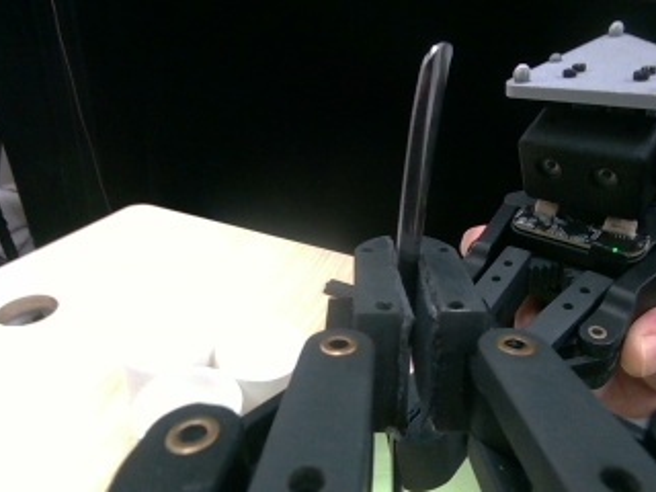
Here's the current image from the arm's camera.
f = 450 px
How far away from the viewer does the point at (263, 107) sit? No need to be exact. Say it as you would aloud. one hundred twelve centimetres
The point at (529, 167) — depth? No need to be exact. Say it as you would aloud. seventeen centimetres
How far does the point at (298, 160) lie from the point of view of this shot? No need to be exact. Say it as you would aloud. one hundred fourteen centimetres
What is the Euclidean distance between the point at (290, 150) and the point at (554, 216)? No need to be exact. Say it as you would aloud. one hundred one centimetres
